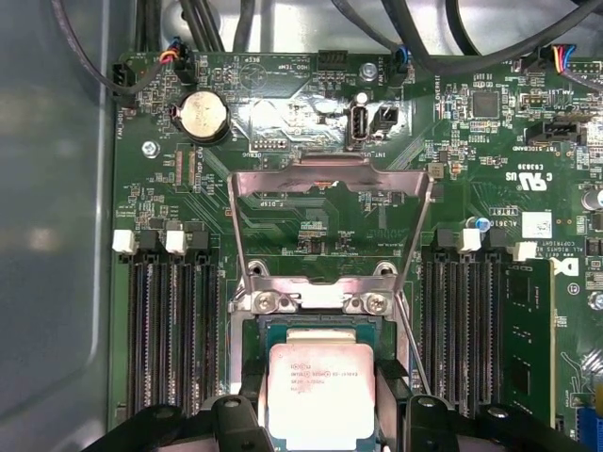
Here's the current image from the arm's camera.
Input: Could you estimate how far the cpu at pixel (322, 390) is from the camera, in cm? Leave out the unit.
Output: 14.9
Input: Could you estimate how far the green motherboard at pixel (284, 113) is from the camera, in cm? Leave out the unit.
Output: 16.5
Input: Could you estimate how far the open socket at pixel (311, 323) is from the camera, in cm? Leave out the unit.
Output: 15.7
